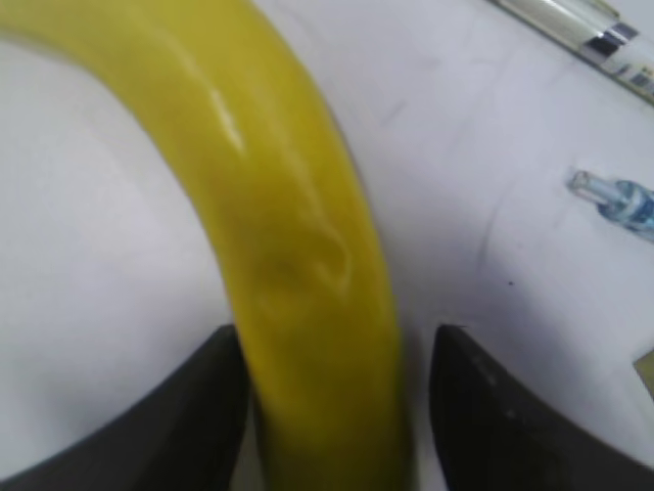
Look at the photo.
Question: More than 30 centimeters between the camera and the surface at (617, 236)?
Answer: No.

Question: Q: distance between the surface at (450, 328) and the banana at (307, 256), in cm? A rough figure will do.
Answer: 4 centimeters.

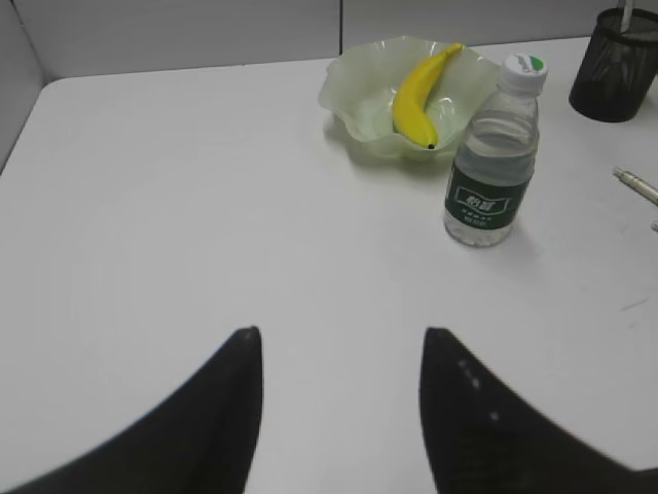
Question: More than 20 centimeters between the camera and the surface at (521, 185)?
Answer: Yes.

Question: Q: distance between the surface at (287, 56) and the bottle at (494, 170), in cm? A rough figure will do.
Answer: 40 centimeters.

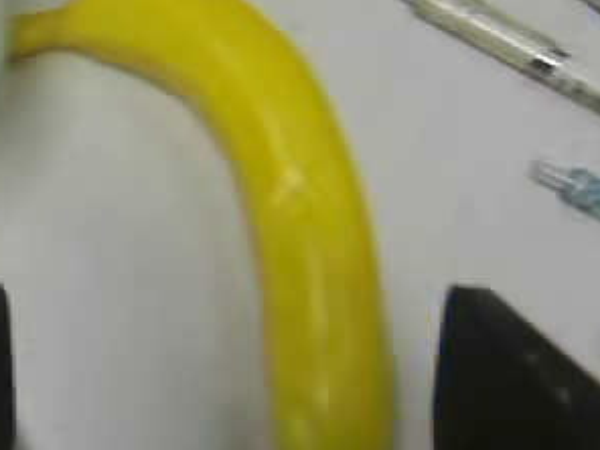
Question: More than 10 centimeters between the camera and the banana at (268, 171)?
Answer: Yes.

Question: Q: distance between the surface at (515, 382) and the banana at (268, 171), in cm? A rough figure will do.
Answer: 18 centimeters.

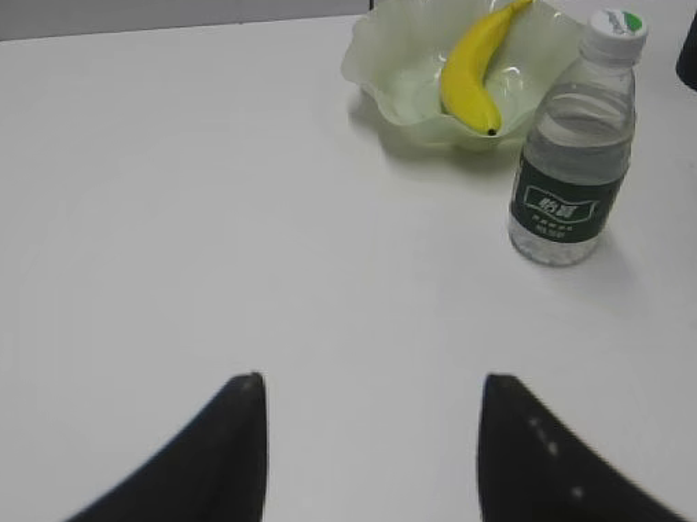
Question: More than 30 centimeters between the camera and the plate at (391, 61)?
Answer: Yes.

Question: Q: distance between the plate at (391, 61) and the banana at (479, 59), in cm? A rough figure will do.
Answer: 8 centimeters.

